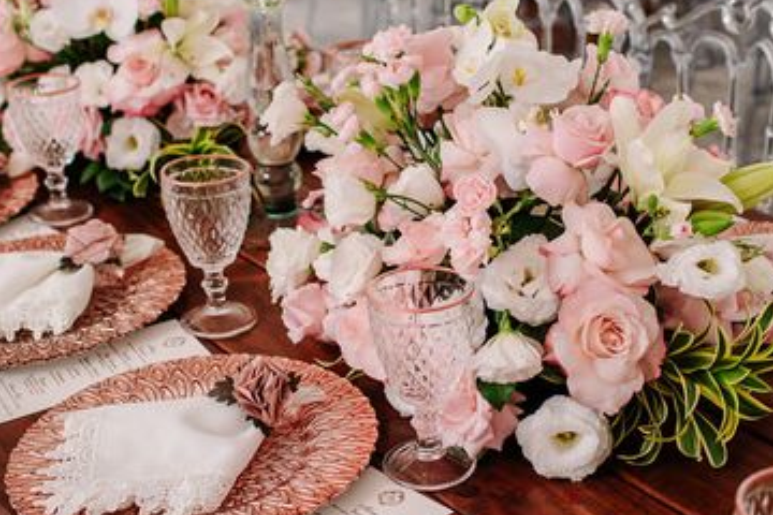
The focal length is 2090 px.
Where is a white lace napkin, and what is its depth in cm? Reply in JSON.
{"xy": [149, 460], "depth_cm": 182.3}
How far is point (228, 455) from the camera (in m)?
1.813
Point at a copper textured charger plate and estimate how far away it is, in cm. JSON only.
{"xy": [263, 483], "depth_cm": 182.9}
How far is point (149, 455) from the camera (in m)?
1.828
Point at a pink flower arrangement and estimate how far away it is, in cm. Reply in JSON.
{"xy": [531, 230], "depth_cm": 185.6}
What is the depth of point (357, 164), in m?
1.916
